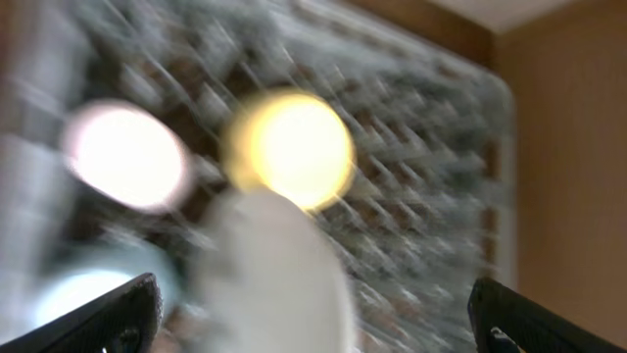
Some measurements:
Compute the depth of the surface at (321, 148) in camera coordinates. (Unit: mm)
284 mm
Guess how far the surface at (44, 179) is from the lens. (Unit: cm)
19.4 cm
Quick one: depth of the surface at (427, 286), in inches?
16.9 in
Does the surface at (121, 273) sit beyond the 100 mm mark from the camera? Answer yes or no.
yes
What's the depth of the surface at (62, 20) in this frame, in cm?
19.7 cm
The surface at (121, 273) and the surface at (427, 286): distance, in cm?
37.3 cm
